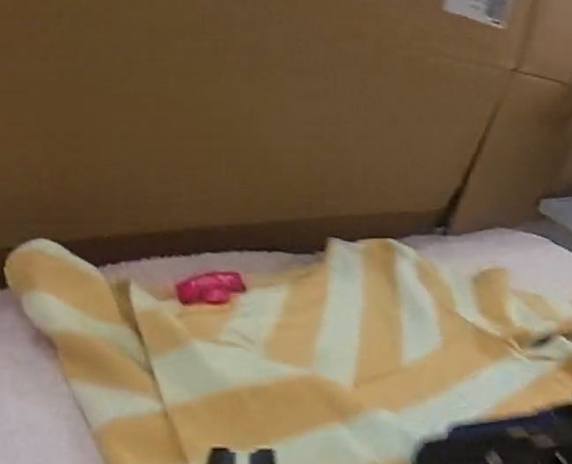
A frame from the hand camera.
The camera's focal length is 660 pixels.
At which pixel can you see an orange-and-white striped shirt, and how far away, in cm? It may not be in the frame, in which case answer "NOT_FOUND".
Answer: [285, 388], 28.5 cm
